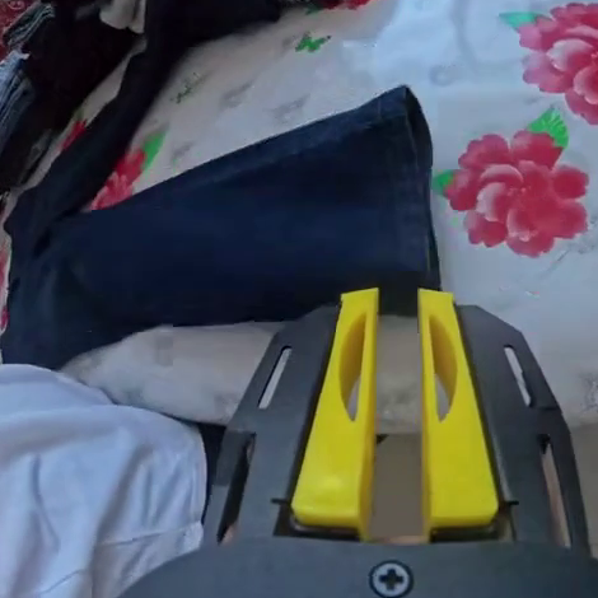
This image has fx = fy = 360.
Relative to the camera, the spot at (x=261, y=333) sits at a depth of 37.4 cm.
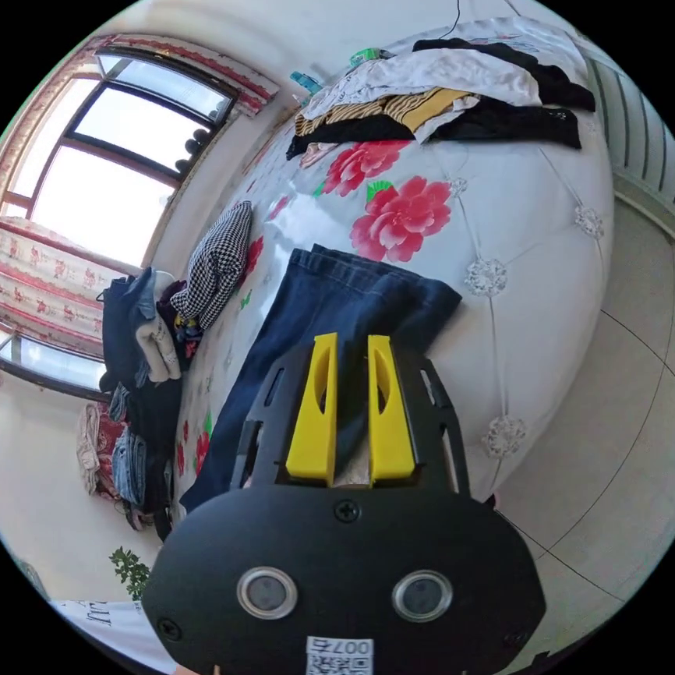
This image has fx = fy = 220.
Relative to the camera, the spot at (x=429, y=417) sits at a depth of 7.1 cm.
